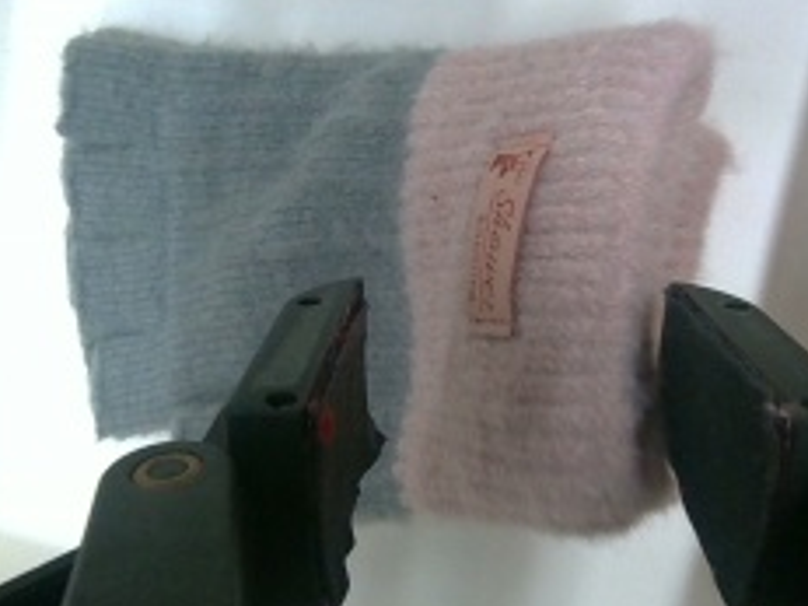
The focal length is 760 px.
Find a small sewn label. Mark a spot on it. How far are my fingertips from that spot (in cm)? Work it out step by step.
Where the fingertips would meet: at (509, 369), depth: about 11.4 cm
Small sewn label: at (501, 190), depth: about 12.6 cm
Forward = object depth - fingertip depth = 12.6 - 11.4 = 1.2 cm
Right of the fingertips: about 0.0 cm
Down from the fingertips: about -2.9 cm
Straight-line distance = sqrt(forward^2 + right^2 + down^2) = sqrt(1.2^2 + 0.0^2 + (-2.9)^2) = 3.1 cm
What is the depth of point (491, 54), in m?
0.135
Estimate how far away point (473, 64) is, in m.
0.135
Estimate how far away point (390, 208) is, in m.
0.149
